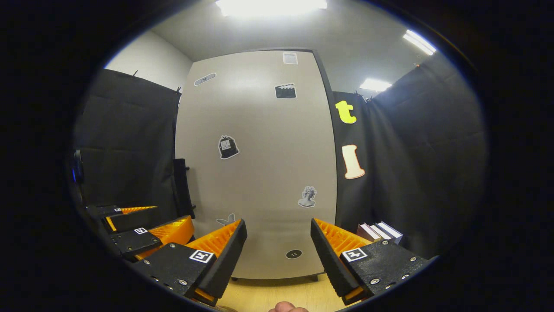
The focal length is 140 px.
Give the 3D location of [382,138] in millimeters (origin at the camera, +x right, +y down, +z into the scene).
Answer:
(828, -184, 844)

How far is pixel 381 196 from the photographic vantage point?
74.6 cm

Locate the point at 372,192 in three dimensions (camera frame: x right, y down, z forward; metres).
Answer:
(0.700, 0.274, 0.819)

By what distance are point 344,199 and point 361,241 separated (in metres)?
0.87

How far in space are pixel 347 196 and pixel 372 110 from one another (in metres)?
0.89

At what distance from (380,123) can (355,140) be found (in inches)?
12.00

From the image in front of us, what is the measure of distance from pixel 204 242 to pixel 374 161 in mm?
1125

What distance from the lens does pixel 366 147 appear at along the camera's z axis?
938 mm

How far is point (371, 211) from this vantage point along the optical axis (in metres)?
0.79

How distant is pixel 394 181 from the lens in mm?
685

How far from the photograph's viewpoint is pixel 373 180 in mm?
838

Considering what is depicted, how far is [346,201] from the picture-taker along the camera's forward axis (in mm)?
820

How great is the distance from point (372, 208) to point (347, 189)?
11.92 inches

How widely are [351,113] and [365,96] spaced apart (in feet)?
1.34

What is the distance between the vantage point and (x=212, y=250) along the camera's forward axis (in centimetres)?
7.6

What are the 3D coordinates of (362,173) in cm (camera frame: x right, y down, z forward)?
(62.0, 11.7, 86.9)

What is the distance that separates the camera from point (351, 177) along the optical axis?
871 mm

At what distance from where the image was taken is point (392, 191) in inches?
26.78
